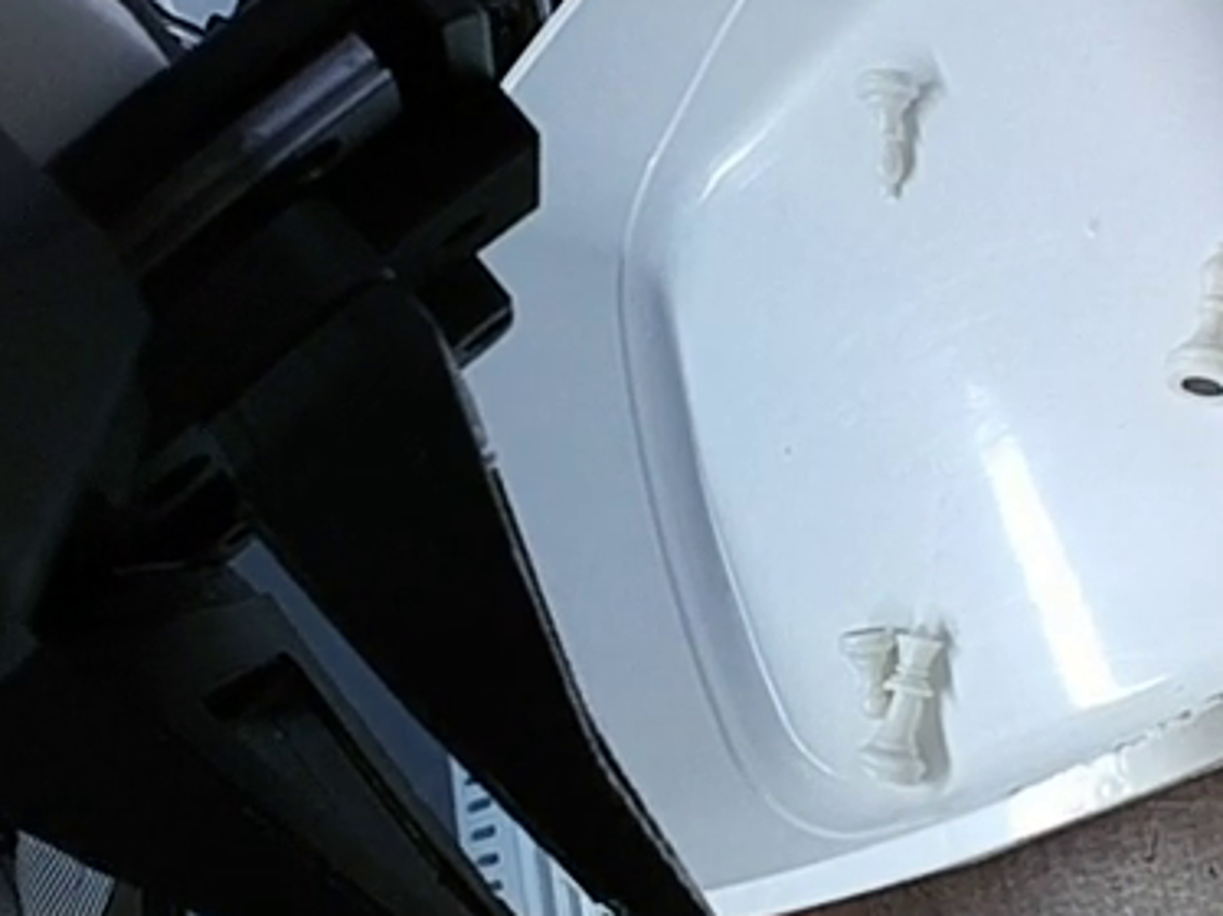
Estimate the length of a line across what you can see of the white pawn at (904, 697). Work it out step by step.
Real size: about 3.9 cm
Edges: (891, 782), (914, 633)
Size in the image = sqrt((914 - 891)^2 + (782 - 633)^2) = 151 px
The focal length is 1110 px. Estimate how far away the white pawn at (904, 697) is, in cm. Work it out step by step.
Depth = focal length * real size / size in the image = 1110 * 3.9 / 151 = 28.7 cm
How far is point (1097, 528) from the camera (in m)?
0.251
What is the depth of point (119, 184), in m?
0.086
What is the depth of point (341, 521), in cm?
8.7
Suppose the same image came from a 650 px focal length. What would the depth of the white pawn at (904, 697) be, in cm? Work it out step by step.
Depth = focal length * real size / size in the image = 650 * 3.9 / 151 = 16.8 cm
